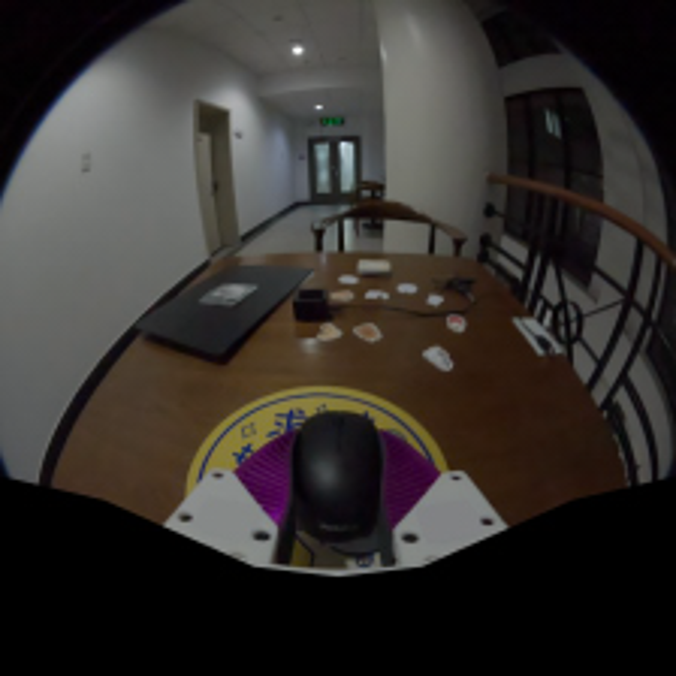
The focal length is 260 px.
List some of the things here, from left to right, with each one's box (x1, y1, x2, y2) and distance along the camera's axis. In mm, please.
- black laptop: [136, 266, 314, 362], 384 mm
- yellow round mouse pad: [187, 386, 447, 495], 229 mm
- small black box: [293, 290, 332, 323], 377 mm
- wooden chair: [311, 199, 468, 257], 1184 mm
- paper sticker: [317, 323, 344, 341], 362 mm
- paper sticker: [353, 323, 383, 344], 360 mm
- white box: [356, 260, 392, 275], 521 mm
- white card: [422, 347, 453, 371], 314 mm
- white card: [426, 293, 444, 308], 438 mm
- paper sticker: [447, 314, 468, 332], 381 mm

